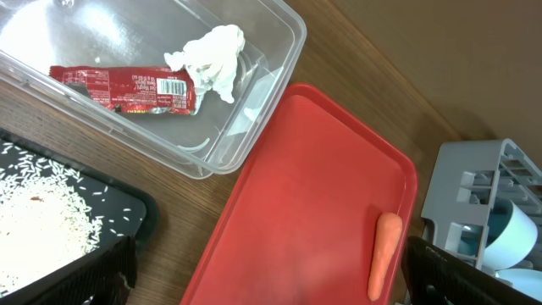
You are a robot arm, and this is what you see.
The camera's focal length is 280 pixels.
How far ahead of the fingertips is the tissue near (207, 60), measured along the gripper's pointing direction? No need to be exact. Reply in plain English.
Projected onto the approach axis, the distance from the fingertips to the tissue near (207, 60) comes to 24 cm.

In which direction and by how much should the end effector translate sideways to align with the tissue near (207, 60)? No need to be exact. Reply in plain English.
Compared with the fingertips, the tissue near (207, 60) sits off to the side by 7 cm to the left.

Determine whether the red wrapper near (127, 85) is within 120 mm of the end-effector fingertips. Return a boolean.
false

